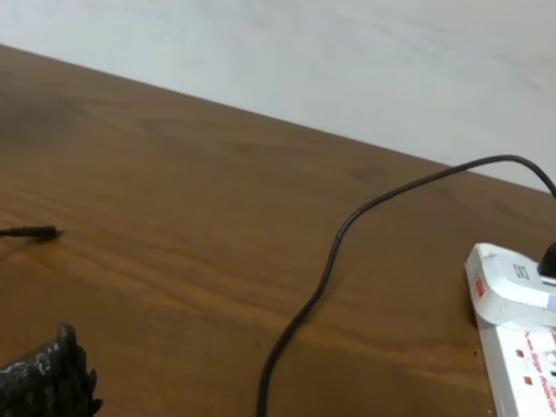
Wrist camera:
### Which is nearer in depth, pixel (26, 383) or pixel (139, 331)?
Pixel (26, 383).

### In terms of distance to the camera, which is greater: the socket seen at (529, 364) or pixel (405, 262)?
Pixel (405, 262).

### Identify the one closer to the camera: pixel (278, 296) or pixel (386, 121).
Pixel (278, 296).

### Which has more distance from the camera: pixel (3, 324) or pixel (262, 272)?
Pixel (262, 272).

